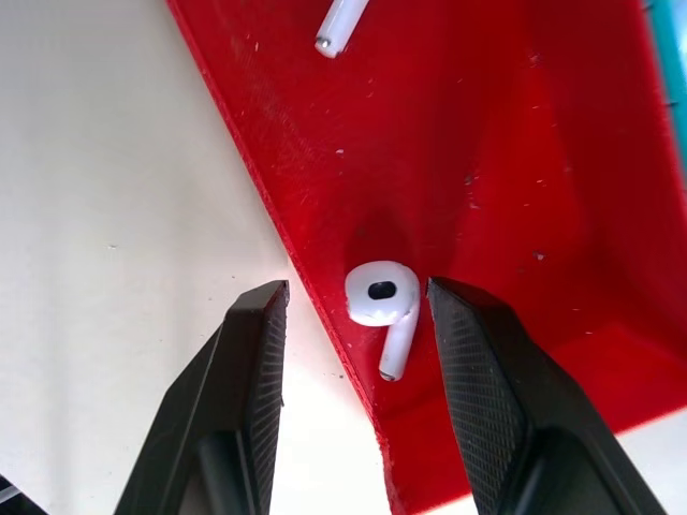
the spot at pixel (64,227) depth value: 11 cm
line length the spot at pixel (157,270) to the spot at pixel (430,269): 8 cm
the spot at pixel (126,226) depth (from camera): 12 cm
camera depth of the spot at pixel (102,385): 13 cm
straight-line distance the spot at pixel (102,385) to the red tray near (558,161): 14 cm
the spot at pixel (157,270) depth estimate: 12 cm
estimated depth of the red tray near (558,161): 11 cm
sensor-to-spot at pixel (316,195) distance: 11 cm
